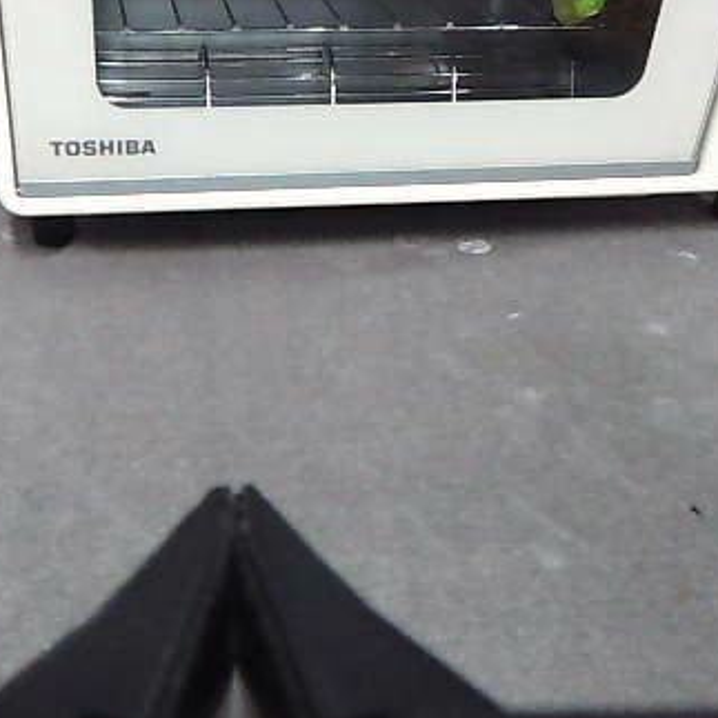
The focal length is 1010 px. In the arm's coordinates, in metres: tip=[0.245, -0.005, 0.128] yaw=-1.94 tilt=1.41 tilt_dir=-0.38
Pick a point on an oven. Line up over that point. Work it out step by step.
Oven: at (676, 3)
Going straight down, the gripper lands: below the image
Offset right in the image ≈ 0.176 m
Offset up in the image ≈ 0.316 m
Image right, in the arm's axes = (cos(yaw), sin(yaw)) = (cos(-1.94), sin(-1.94)) = (-0.361, -0.933)
Image up, in the arm's axes = (-sin(yaw), cos(yaw)) = (0.933, -0.361)
Move = offset right · image right + offset up · image up = 0.176 · (-0.361, -0.933) + 0.316 · (0.933, -0.361) = (0.231, -0.278) m
New position = tip + move = (0.245, -0.005) + (0.231, -0.278) = (0.476, -0.283) m
Length of the move = √(0.231² + (-0.278)²) = 0.361 m
Lined up to begin with (within 0.02 m)? 0.361 ≥ 0.02, so no
